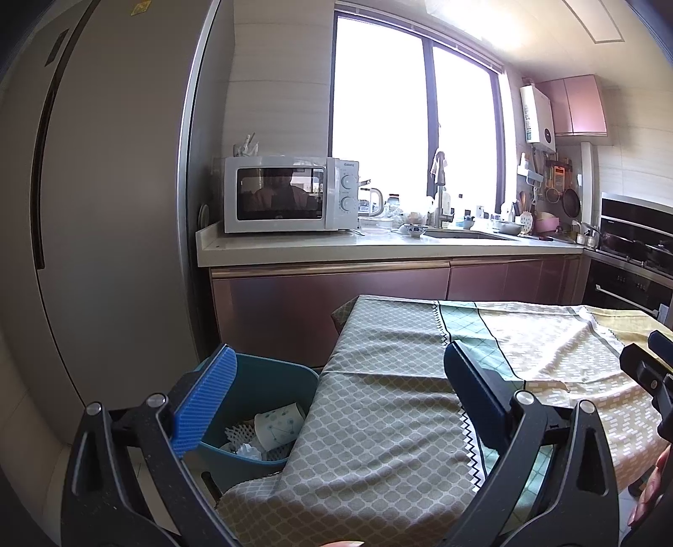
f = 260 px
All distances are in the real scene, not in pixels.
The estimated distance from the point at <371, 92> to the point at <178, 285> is 1402 millimeters.
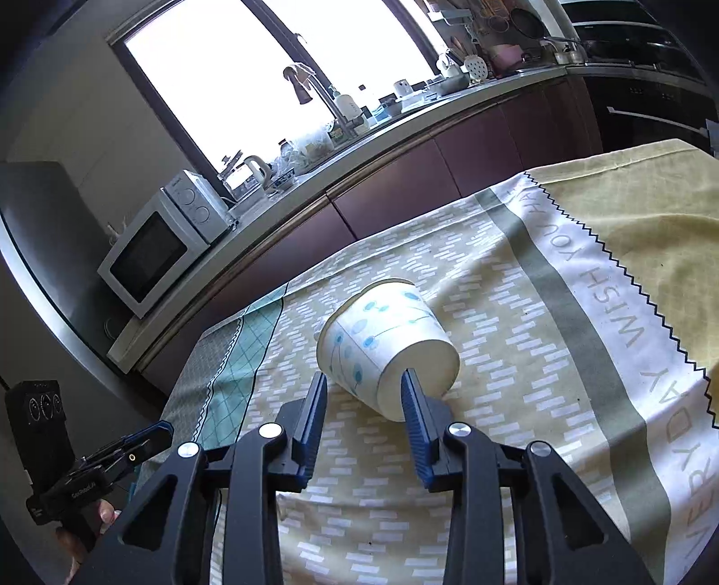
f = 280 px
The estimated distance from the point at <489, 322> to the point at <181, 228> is 816 millimeters.
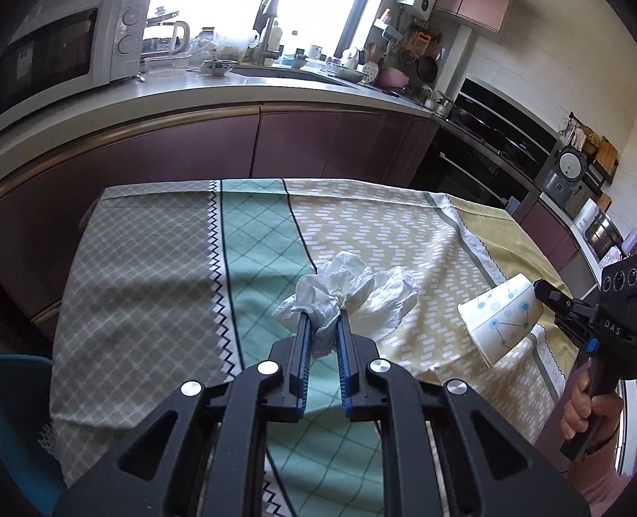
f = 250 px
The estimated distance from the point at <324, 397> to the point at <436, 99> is 2342 millimeters.
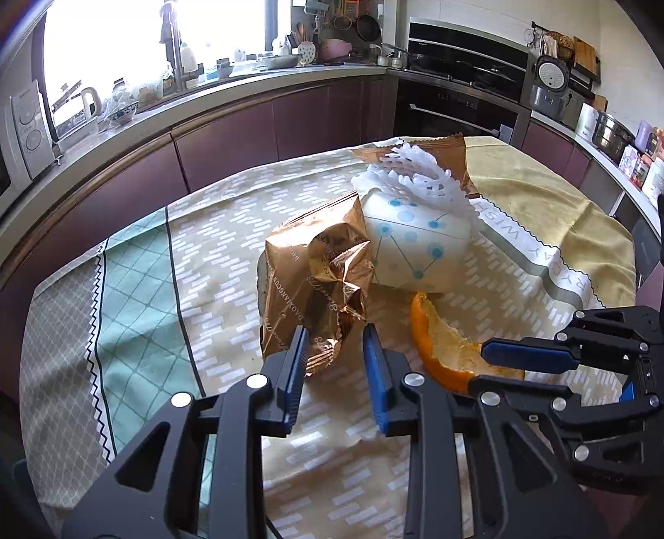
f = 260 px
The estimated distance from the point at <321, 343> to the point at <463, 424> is 73 millimeters.
